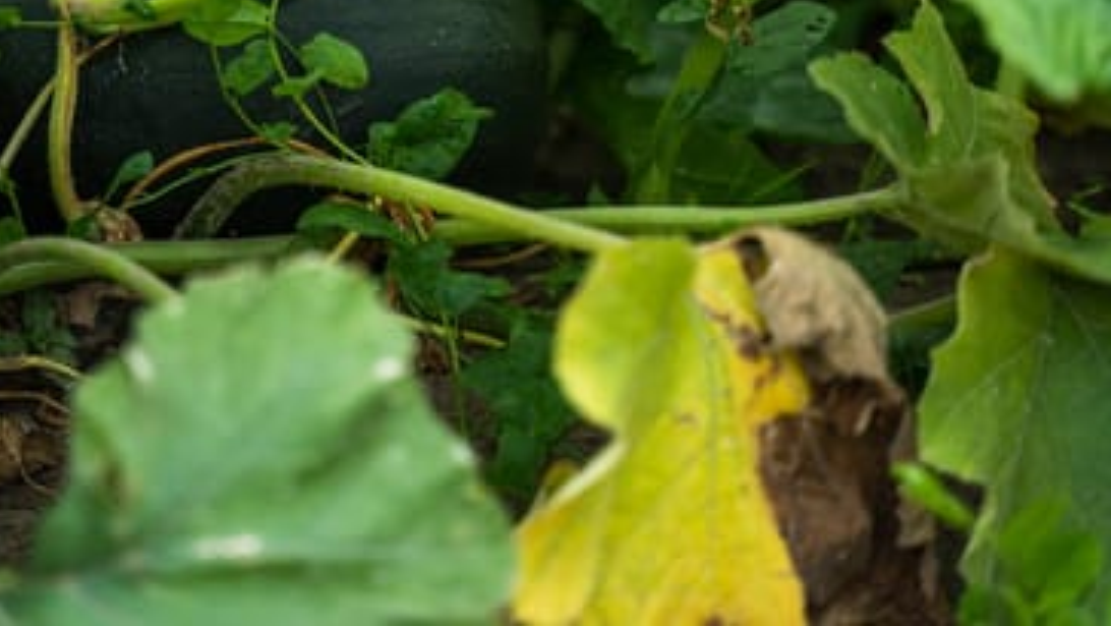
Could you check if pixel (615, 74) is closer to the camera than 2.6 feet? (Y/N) N
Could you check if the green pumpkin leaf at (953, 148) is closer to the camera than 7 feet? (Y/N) Y
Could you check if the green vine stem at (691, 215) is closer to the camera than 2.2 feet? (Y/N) N
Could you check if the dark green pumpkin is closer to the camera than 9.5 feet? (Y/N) Y
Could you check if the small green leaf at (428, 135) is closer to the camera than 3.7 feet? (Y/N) N
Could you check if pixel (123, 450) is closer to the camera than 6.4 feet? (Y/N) Y
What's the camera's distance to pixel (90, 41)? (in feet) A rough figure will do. 6
